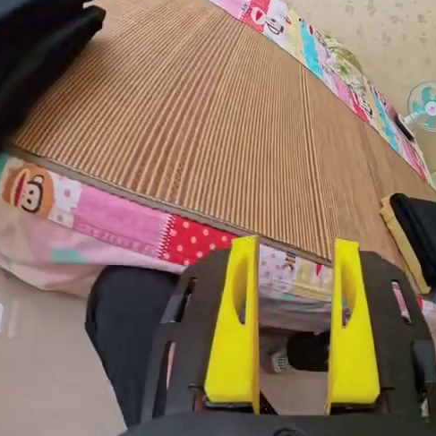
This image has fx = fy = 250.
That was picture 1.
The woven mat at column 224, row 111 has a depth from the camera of 47.4 cm.
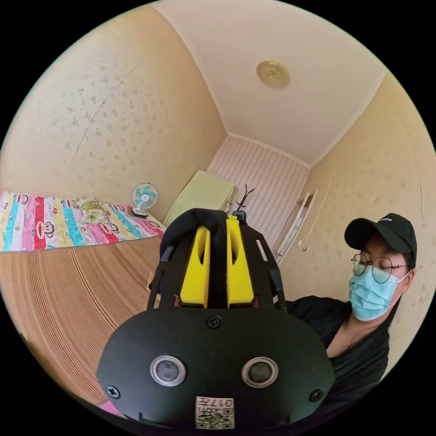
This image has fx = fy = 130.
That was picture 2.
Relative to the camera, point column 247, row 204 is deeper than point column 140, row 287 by 192.5 cm.
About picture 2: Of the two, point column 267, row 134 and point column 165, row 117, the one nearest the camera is point column 165, row 117.
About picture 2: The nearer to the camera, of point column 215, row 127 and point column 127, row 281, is point column 127, row 281.
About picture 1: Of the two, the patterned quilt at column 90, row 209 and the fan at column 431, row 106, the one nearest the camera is the patterned quilt.
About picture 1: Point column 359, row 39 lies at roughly 118.1 cm from the camera.
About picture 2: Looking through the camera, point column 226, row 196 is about 232.4 cm away.
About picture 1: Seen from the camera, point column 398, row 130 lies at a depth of 126.5 cm.
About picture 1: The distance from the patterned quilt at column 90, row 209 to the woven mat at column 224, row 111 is 30.6 cm.
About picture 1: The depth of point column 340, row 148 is 67.5 cm.
